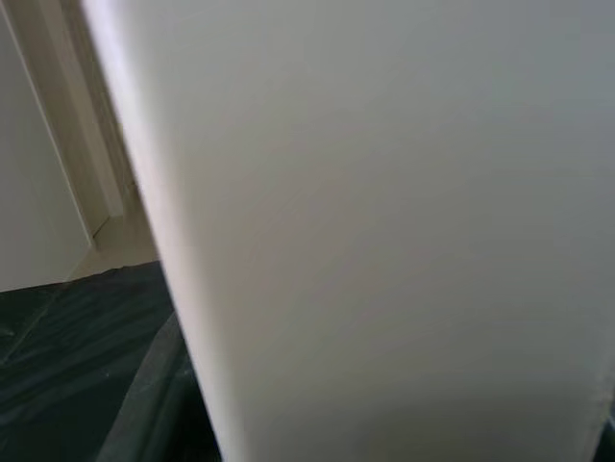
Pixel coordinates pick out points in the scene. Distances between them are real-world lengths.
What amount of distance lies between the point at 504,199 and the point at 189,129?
39 mm

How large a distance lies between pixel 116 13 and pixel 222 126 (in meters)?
0.01

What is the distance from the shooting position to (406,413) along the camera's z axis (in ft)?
0.20

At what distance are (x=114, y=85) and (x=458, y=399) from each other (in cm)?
6.5

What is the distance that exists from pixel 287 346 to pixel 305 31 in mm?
41

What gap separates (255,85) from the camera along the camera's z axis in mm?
42

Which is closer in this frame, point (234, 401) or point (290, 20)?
point (290, 20)

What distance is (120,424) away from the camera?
0.199ft

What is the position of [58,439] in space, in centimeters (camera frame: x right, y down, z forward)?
(-4.9, 4.0, 7.4)

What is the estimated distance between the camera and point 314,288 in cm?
5.2

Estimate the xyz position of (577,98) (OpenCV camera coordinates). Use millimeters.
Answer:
(29, -14, 42)

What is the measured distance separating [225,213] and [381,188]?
0.76 inches

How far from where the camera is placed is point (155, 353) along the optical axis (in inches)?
2.68

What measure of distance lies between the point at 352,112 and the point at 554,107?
0.074 feet

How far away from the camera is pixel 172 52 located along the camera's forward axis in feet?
0.14

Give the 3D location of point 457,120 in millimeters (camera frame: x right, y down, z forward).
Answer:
(16, -12, 43)

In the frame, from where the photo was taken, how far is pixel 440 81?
4.2cm

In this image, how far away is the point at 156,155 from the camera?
47 millimetres

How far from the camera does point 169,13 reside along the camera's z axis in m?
0.04
